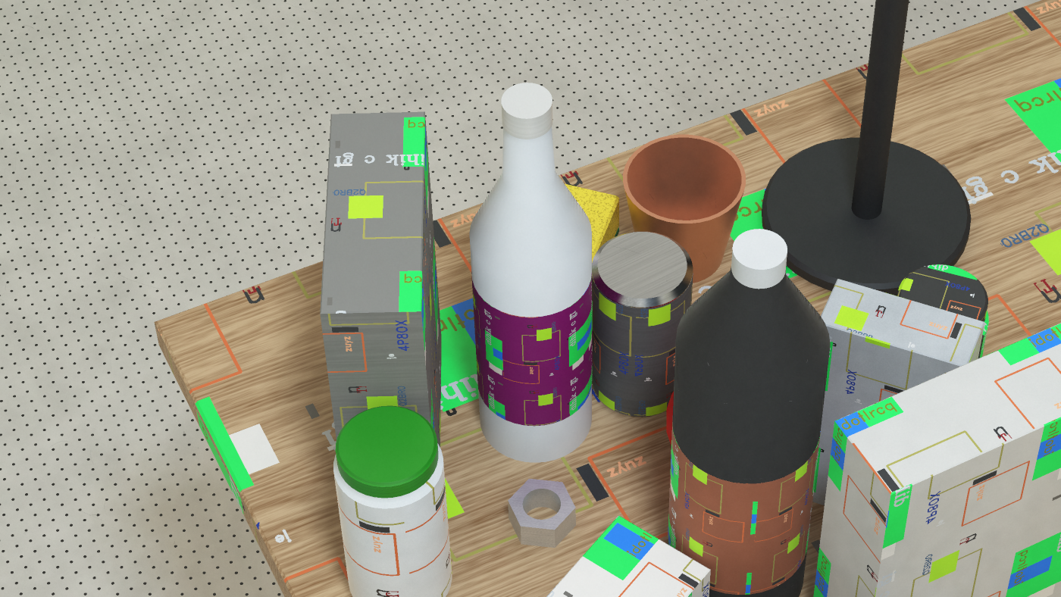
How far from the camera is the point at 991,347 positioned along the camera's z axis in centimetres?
170.0

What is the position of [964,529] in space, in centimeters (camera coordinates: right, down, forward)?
(25.3, 13.5, 143.4)

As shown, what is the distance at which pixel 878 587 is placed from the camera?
143.3 centimetres

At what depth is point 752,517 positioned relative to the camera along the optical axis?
1.460 metres

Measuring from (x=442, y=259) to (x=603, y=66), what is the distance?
3.744ft

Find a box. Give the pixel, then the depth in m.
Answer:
(380, 268), 1.459 m

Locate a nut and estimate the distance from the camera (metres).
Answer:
(538, 498), 1.611 metres

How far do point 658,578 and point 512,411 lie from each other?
0.169 meters

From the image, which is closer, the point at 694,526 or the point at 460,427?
the point at 694,526

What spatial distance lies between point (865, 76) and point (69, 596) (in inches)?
38.96

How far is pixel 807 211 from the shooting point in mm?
1767

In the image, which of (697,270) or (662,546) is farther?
(697,270)

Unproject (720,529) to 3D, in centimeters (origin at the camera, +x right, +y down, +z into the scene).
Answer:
(11.4, 13.8, 147.5)

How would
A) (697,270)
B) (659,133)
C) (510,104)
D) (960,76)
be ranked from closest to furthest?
(510,104) < (697,270) < (960,76) < (659,133)

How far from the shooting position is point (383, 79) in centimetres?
286.1

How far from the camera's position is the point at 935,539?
4.675 feet

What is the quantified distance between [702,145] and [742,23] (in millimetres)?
1208

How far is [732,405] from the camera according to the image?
1.383m

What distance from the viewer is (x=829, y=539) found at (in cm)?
147.2
